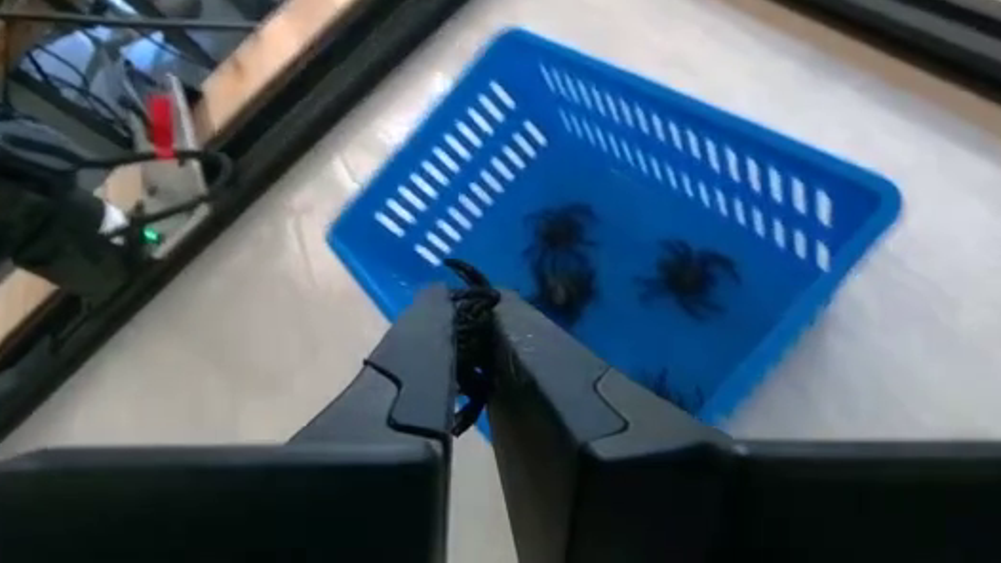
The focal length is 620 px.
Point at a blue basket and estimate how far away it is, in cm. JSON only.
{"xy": [552, 132], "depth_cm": 27.2}
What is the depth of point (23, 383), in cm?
41.8
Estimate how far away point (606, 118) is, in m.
0.233
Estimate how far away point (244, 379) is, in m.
0.324
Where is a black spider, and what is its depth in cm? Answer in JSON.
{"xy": [691, 267], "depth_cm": 21.6}
